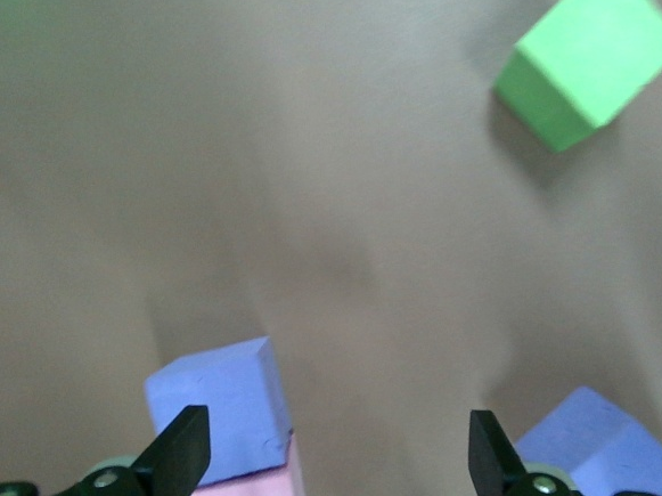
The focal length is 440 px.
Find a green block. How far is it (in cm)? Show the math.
Pixel: (606, 40)
Opposite edges: (545, 16), (628, 102)
Size in pixels = √((628 − 545)² + (102 − 16)²) = 120 px
Real size ≈ 5.9 cm
Distance from the camera = focal length × real size / size in pixels = 440 × 5.9 / 120 = 21.6 cm
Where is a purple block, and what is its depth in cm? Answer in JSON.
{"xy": [586, 437], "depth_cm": 24.6}
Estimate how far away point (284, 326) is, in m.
0.287
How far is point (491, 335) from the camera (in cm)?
28.1
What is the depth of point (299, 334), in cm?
28.6
